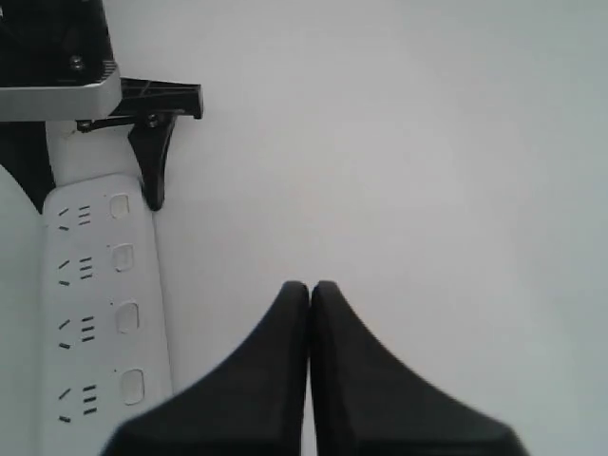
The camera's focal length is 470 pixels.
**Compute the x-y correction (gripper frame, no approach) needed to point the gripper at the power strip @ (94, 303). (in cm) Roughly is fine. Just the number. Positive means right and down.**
-13, 9

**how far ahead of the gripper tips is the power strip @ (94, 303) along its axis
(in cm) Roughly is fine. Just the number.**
16

